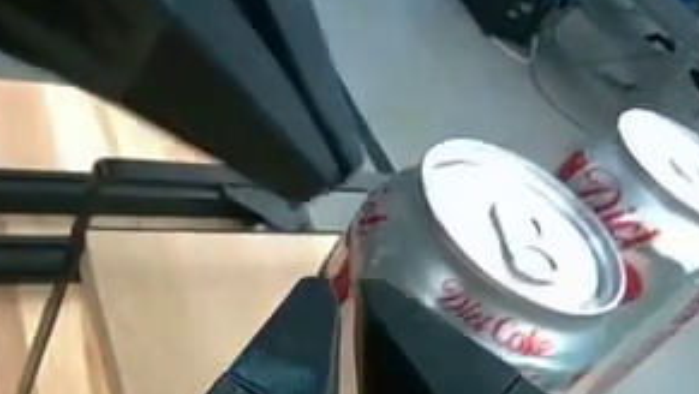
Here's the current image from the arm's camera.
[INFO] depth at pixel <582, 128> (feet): 9.9
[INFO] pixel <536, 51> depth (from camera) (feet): 11.1
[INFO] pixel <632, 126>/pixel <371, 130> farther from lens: pixel <371, 130>
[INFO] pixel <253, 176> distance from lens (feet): 0.4
